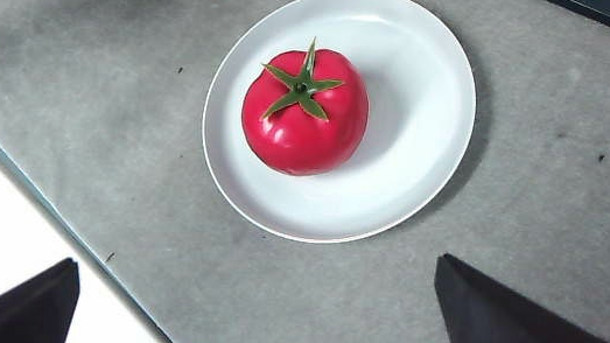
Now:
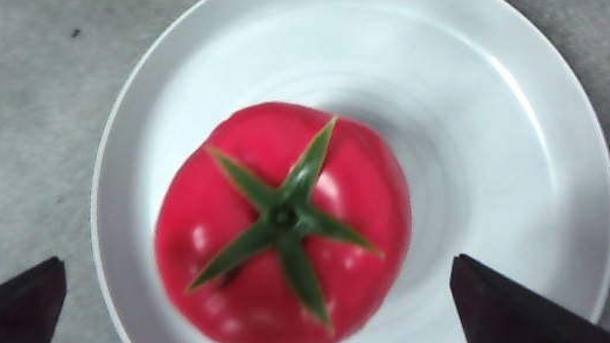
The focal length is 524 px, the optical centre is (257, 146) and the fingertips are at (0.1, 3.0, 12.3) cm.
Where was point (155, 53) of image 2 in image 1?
[228, 60]
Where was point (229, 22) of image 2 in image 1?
[265, 40]
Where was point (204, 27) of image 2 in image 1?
[254, 43]
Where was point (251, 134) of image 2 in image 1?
[281, 59]
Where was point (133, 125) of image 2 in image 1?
[220, 100]
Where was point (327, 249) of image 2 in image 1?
[323, 95]
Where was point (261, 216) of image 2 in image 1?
[290, 89]
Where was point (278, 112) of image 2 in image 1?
[293, 51]
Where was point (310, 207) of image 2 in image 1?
[312, 81]
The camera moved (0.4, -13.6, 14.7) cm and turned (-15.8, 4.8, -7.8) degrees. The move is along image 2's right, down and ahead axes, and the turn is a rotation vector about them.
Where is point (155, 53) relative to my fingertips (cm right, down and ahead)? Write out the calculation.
In image 1: (228, 60)
Lens distortion: small
Corrected for the turn = (228, 60) rotated by (15.8, -4.8, 7.8) degrees = (203, -107)
Disparity in y = -107 − 53 = -160 px
Pixels from centre = -107 − 146 = -253 px
Depth = (focal length × move down − pixels from centre × move ahead) ÷ disparity = (524 × (-13.6) − (-253) × 14.7) ÷ (-160) = (-7126.4 − (-3719.1)) ÷ (-160) = -3407.3 ÷ (-160) = 21.3 cm
Right of the camera = (x − centre x) × depth ÷ focal length = (155 − 257) × 21.3 ÷ 524 = -4.1 cm
Down from the camera = (y − centre y) × depth ÷ focal length = (53 − 146) × 21.3 ÷ 524 = -3.8 cm
Offset = (right, down, depth) − fingertips = (-4.1, -3.8, 21.3) − (0.1, 3.0, 12.3) = (-4.2, -6.8, 9.0) cm
Would the fingertips close on that exact spot? no
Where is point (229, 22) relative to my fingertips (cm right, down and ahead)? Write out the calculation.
In image 1: (265, 40)
Lens distortion: small
Corrected for the turn = (265, 40) rotated by (15.8, -4.8, 7.8) degrees = (246, -124)
Disparity in y = -124 − 22 = -146 px
Pixels from centre = -124 − 146 = -270 px
Depth = (focal length × move down − pixels from centre × move ahead) ÷ disparity = (524 × (-13.6) − (-270) × 14.7) ÷ (-146) = (-7126.4 − (-3969)) ÷ (-146) = -3157.4 ÷ (-146) = 21.6 cm
Right of the camera = (x − centre x) × depth ÷ focal length = (229 − 257) × 21.6 ÷ 524 = -1.2 cm
Down from the camera = (y − centre y) × depth ÷ focal length = (22 − 146) × 21.6 ÷ 524 = -5.1 cm
Offset = (right, down, depth) − fingertips = (-1.2, -5.1, 21.6) − (0.1, 3.0, 12.3) = (-1.3, -8.1, 9.3) cm
Would the fingertips close on that exact spot? no
